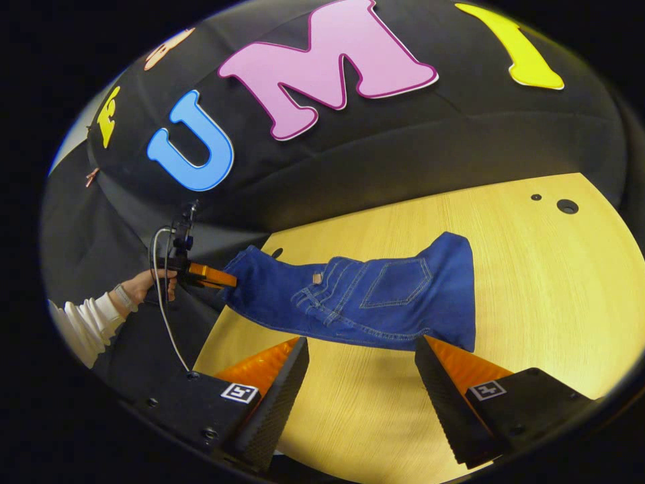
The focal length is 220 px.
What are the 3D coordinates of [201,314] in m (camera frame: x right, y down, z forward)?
(-0.656, 0.422, 0.951)

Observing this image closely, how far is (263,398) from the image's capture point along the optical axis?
2.80 inches

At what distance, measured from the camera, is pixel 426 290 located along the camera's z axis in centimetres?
29.7

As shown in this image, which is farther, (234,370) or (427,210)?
(427,210)

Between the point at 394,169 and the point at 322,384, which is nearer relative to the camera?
the point at 322,384

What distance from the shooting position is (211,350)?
0.574 metres

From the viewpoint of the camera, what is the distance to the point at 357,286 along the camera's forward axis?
1.279 ft

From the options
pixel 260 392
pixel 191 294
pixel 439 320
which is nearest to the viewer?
pixel 260 392

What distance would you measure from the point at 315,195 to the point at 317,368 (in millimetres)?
477

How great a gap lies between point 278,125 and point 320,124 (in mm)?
96

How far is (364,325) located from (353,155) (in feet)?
1.300

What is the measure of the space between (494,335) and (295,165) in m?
0.561

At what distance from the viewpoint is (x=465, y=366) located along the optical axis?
78 mm

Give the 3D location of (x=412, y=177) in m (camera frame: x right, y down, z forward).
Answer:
(0.211, -0.178, 0.461)

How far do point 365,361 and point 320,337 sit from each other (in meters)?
0.113

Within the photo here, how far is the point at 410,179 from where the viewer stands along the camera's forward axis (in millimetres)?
466

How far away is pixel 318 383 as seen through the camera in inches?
12.17

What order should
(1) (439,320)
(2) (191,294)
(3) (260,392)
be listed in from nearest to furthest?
(3) (260,392)
(1) (439,320)
(2) (191,294)

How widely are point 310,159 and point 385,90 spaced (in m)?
0.251

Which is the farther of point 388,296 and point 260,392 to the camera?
point 388,296

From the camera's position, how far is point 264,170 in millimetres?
527

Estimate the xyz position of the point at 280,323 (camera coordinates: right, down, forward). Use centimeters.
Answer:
(-10.7, 22.1, 48.0)

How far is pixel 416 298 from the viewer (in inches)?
11.80
